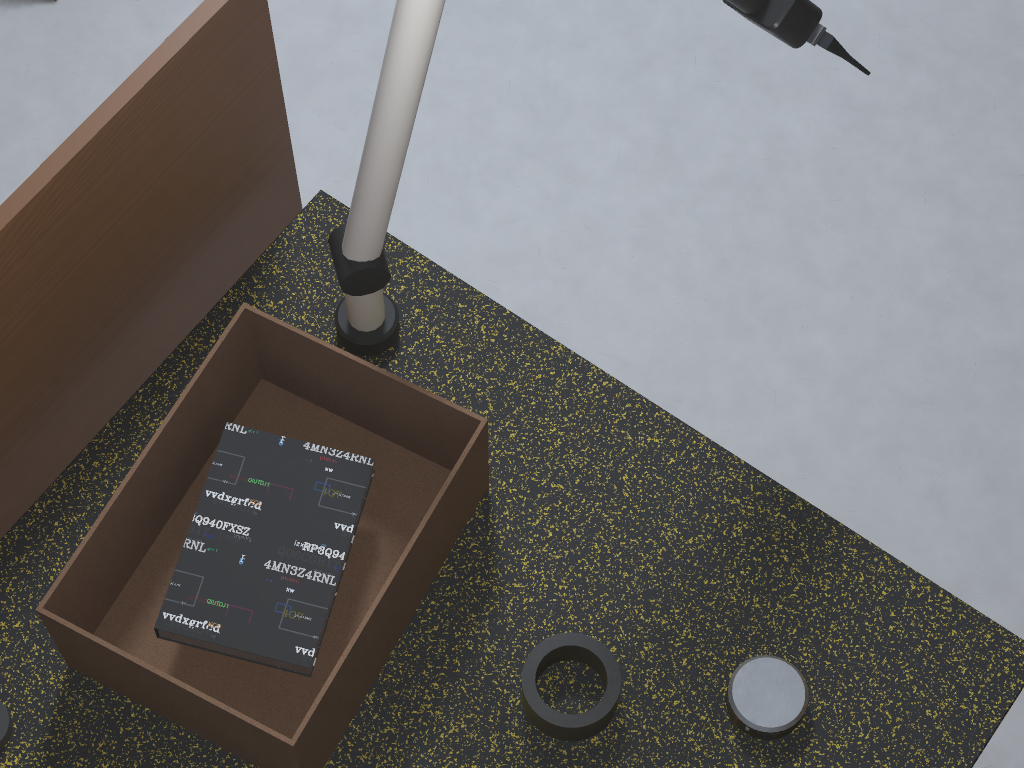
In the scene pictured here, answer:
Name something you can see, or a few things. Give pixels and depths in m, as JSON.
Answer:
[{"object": "can", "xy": [766, 697], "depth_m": 2.128}]

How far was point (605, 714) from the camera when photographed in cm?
210.6

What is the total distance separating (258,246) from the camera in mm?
2516

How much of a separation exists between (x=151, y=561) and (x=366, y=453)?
0.877 ft

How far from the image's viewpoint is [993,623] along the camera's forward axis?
2.203 meters

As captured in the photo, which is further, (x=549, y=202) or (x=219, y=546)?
(x=549, y=202)

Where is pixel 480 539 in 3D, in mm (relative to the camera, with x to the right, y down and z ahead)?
(-35, 173, 2247)

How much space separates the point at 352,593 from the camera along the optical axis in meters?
2.214

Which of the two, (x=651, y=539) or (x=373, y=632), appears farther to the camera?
(x=651, y=539)

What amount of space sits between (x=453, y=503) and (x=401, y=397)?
5.08 inches

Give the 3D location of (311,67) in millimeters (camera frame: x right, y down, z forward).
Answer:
(-329, -519, 3320)

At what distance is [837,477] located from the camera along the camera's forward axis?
2988 mm

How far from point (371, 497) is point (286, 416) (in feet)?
0.467

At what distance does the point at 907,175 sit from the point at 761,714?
1352mm

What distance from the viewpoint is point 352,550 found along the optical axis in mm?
2237

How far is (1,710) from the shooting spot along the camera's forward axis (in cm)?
213.6

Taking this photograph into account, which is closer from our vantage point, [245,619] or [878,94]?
[245,619]

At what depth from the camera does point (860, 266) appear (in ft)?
10.340
